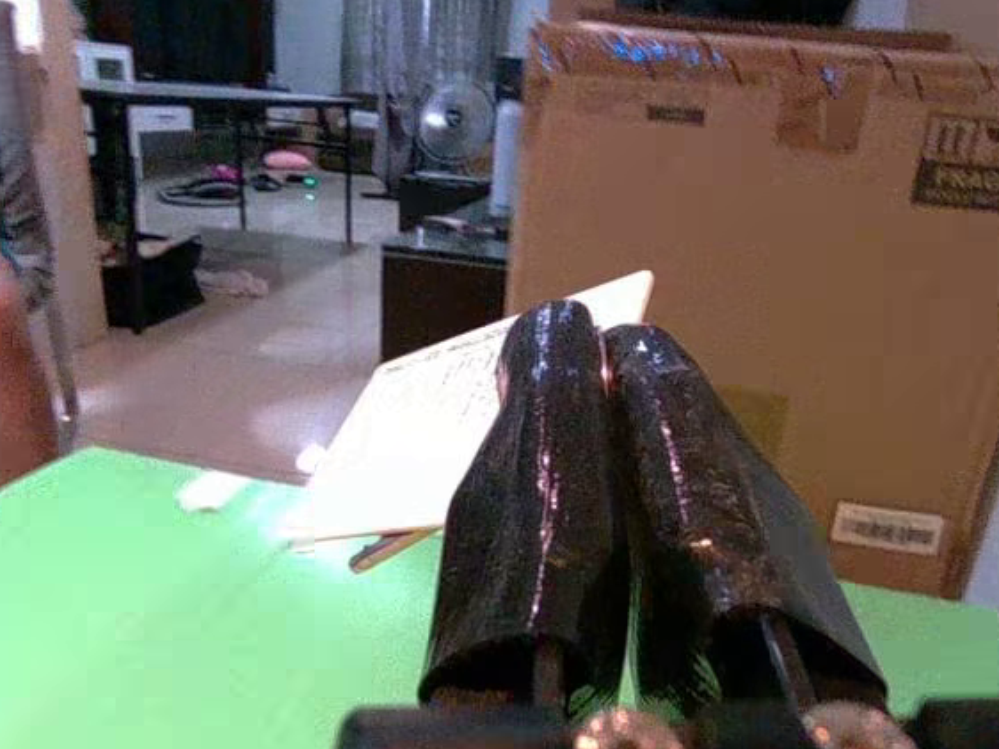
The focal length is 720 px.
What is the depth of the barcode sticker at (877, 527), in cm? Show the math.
Actual size ≈ 6.9 cm
Edges: (833, 521), (943, 537)
Size in the image = sqrt((943 - 833)^2 + (537 - 521)^2) = 111 px
Distance = focal length * actual size / size in the image = 720 * 6.9 / 111 = 44.8 cm
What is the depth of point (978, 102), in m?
0.40
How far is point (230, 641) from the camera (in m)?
0.35
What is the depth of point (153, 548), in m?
0.42
